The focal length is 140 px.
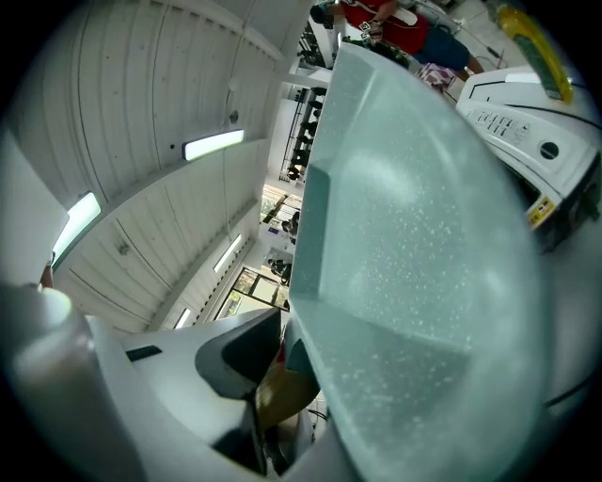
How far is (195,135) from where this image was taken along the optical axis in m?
1.403

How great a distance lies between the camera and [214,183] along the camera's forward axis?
2.311m

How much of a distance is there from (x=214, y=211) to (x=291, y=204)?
3.702 meters

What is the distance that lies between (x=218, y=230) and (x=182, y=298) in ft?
5.716

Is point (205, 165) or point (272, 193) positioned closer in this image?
point (205, 165)

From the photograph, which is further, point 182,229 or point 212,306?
point 212,306

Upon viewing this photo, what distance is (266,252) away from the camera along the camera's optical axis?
518.5 centimetres

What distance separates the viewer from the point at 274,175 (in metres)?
6.038

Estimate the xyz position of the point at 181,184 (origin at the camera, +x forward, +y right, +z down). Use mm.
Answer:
(1588, -1731, -804)

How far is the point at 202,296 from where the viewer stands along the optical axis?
3.210 meters

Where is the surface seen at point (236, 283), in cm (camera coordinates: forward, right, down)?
(453.8, -225.8, 148.0)

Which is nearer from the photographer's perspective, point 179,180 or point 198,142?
point 198,142

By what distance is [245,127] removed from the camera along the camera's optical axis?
7.542 ft

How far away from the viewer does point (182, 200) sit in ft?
5.640

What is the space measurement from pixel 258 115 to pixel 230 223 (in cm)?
268.8

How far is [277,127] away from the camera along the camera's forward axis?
596.7 centimetres

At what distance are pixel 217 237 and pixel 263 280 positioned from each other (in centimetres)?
241.0
